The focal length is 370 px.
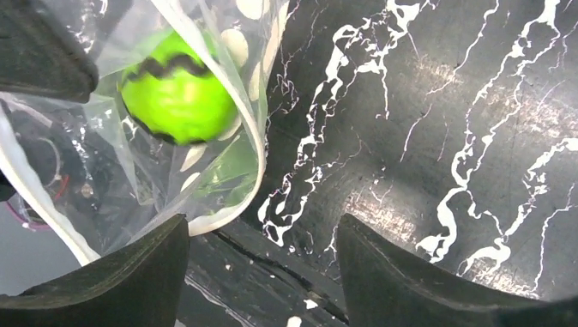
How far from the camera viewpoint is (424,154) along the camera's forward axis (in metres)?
0.32

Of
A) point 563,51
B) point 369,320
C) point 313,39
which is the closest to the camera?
point 369,320

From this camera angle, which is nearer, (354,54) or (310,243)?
(354,54)

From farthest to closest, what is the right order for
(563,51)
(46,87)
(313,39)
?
(313,39) → (563,51) → (46,87)

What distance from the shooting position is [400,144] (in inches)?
12.91

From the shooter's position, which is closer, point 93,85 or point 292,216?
point 93,85

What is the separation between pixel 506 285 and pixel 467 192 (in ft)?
0.26

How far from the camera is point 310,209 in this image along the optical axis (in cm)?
36.0

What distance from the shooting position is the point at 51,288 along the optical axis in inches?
2.85

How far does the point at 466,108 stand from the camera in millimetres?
309

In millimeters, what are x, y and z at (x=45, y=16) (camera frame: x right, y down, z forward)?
(-92, -56, 136)

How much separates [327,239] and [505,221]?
14.8cm

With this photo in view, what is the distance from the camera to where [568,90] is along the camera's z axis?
28.5cm

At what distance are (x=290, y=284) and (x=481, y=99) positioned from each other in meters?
0.24

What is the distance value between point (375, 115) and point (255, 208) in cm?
14.8

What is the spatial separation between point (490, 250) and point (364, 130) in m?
0.14

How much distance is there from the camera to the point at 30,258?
515 millimetres

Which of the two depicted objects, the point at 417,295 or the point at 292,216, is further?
the point at 292,216

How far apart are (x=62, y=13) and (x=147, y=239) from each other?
0.10 metres

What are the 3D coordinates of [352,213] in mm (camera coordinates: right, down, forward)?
(58, 46, 346)

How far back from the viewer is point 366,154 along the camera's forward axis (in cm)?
33.9

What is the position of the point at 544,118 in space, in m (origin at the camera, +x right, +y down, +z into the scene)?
(0.192, -0.034, 0.291)

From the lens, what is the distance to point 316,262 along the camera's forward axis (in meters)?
0.36
